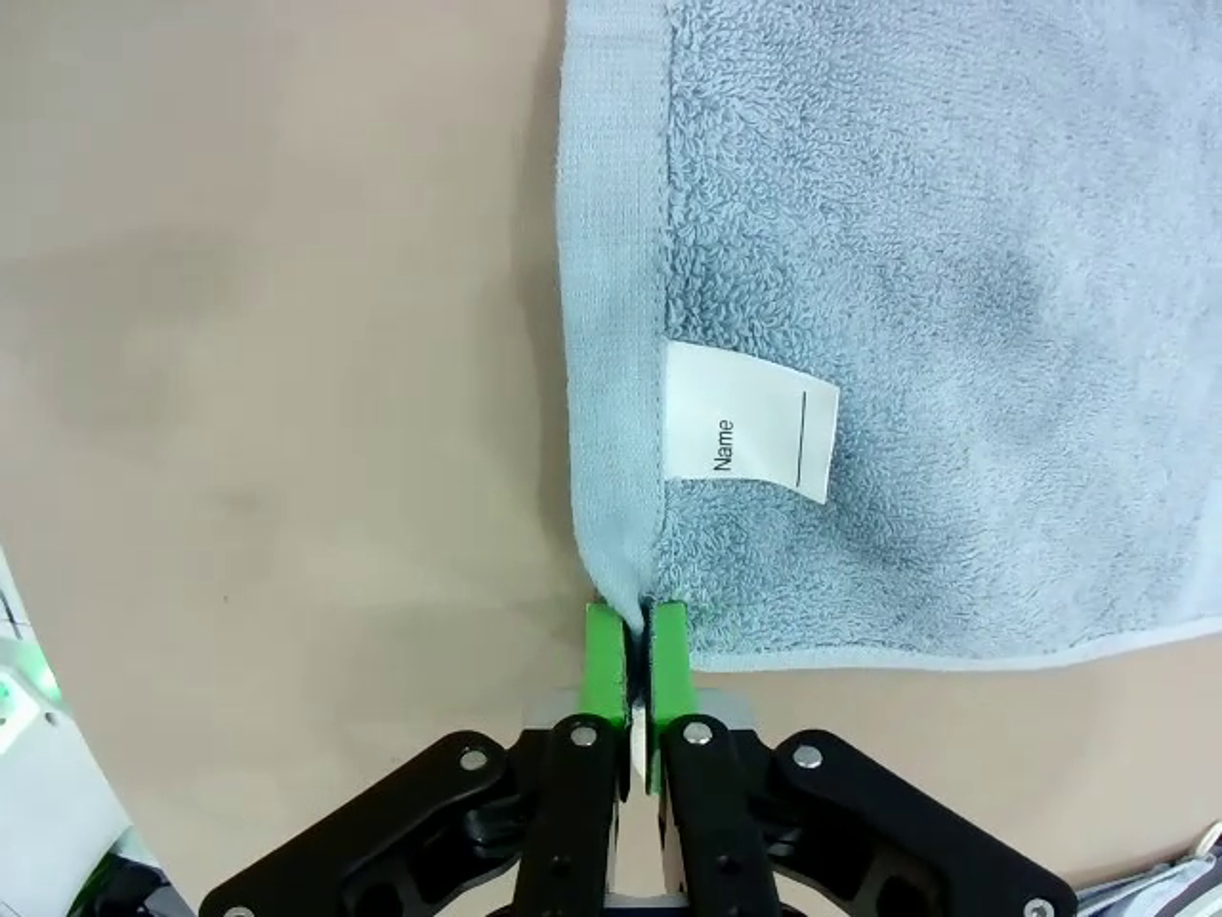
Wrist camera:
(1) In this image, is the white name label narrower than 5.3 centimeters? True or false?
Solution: True.
